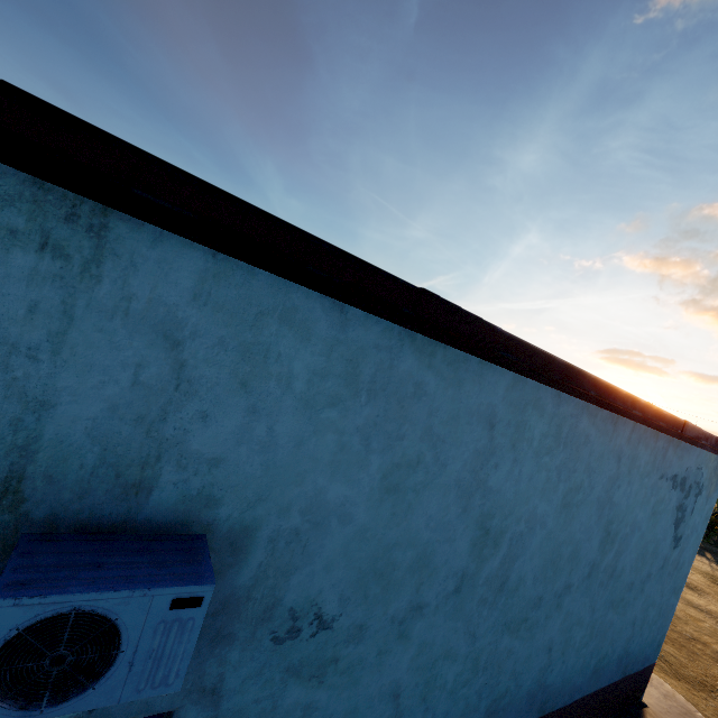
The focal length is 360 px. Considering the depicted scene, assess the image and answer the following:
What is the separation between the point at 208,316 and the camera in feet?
5.92

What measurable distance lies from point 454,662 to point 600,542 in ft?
8.10

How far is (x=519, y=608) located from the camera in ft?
12.7

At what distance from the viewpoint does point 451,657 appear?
342cm

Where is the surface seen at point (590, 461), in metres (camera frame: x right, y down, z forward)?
(2.59, 1.15, 4.02)

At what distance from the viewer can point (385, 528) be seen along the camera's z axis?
8.79 feet

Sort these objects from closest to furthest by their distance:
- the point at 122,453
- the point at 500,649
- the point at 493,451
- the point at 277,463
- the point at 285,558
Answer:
the point at 122,453 < the point at 277,463 < the point at 285,558 < the point at 493,451 < the point at 500,649

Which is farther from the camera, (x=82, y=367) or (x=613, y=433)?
(x=613, y=433)

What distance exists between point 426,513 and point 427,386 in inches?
41.9

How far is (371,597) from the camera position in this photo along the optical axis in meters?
2.75

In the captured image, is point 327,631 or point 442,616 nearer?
point 327,631

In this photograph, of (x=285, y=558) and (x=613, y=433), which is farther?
(x=613, y=433)

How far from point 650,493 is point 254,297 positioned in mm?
6002

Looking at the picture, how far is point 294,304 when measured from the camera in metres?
2.01

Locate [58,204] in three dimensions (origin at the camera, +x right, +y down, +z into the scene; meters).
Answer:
(-1.21, -0.62, 1.45)

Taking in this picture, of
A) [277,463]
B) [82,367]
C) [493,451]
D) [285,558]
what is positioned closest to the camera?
[82,367]

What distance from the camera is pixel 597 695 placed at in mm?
5535

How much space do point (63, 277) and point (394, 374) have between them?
1.81m

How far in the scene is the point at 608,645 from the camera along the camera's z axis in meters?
5.37

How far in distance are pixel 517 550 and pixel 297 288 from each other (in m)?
3.44

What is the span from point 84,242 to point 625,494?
5.99 m

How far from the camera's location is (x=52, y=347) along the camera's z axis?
1.53 m

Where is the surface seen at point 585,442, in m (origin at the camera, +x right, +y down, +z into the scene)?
(2.44, 0.90, 3.88)
